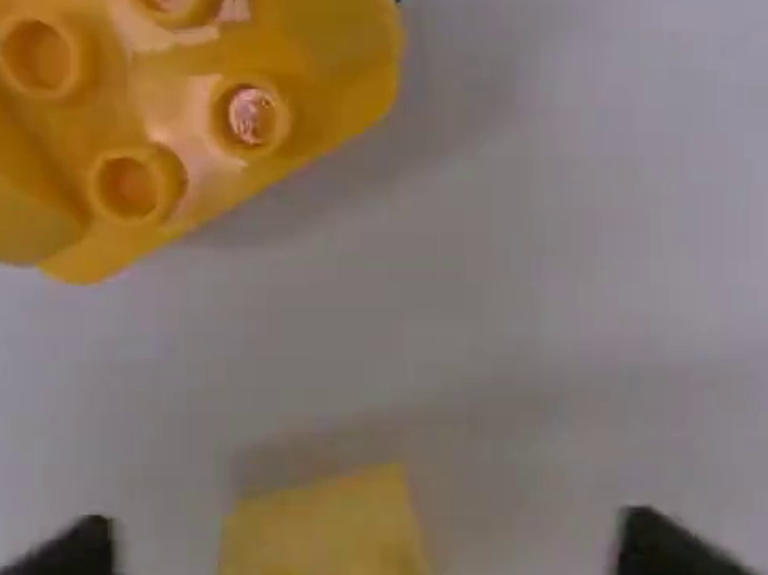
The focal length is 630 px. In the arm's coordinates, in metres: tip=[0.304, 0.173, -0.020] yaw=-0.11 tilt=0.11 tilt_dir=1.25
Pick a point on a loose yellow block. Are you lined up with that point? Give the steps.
Loose yellow block: pixel (331, 542)
Spot straight below the gripper: (370, 547)
Gap right in the picture ≈ -0.006 m
Gap up in the picture ≈ 0.000 m
Picture right, in the arm's axes = (cos(yaw), sin(yaw)) = (cos(-0.11), sin(-0.11)) = (0.994, -0.110)
Picture up, in the arm's axes = (-sin(yaw), cos(yaw)) = (0.110, 0.994)
Move = gap right · picture right + gap up · picture up = -0.006 · (0.994, -0.110) + 0.000 · (0.110, 0.994) = (-0.006, 0.001) m
Target = tip + move = (0.304, 0.173) + (-0.006, 0.001) = (0.298, 0.174) m
Length of the move = √((-0.006)² + 0.001²) = 0.006 m
Lined up (within 0.02 m)? 0.006 < 0.02, so yes
